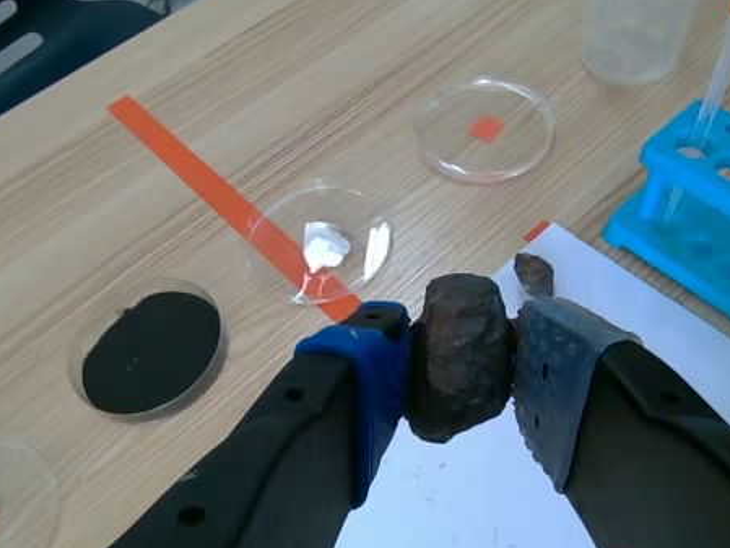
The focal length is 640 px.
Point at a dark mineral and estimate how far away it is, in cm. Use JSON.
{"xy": [462, 330], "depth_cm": 12.1}
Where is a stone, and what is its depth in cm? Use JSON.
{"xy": [535, 274], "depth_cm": 34.0}
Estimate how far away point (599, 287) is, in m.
0.354
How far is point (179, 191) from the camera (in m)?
0.428
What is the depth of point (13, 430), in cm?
34.5
